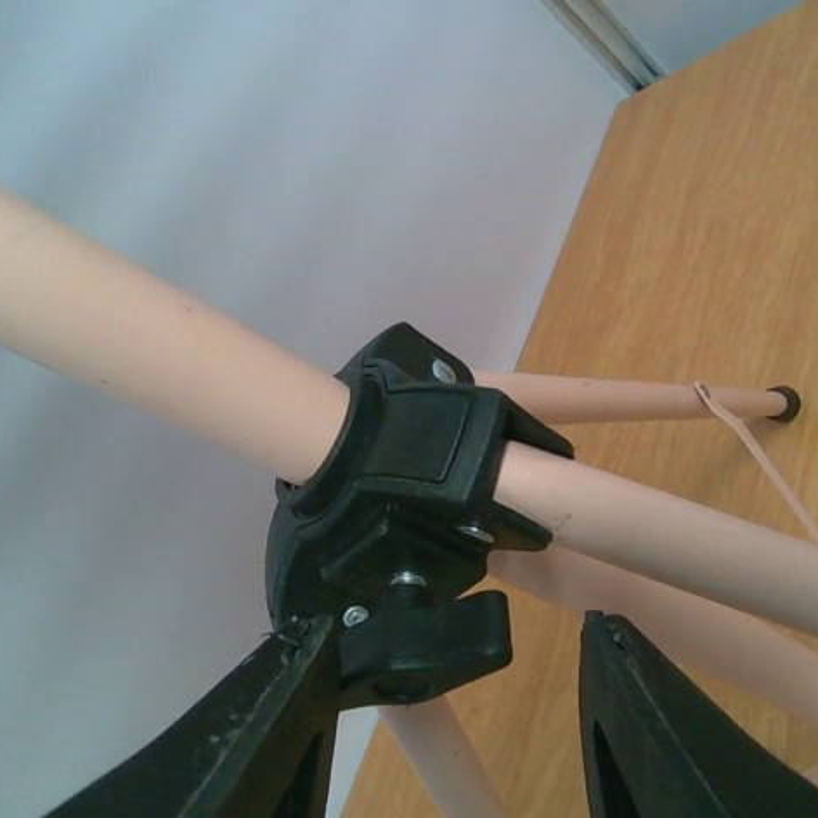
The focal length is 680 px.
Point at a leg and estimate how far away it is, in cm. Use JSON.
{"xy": [428, 728], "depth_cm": 13.9}
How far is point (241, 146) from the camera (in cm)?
50.3
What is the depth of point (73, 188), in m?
0.441
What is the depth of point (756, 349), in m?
0.420
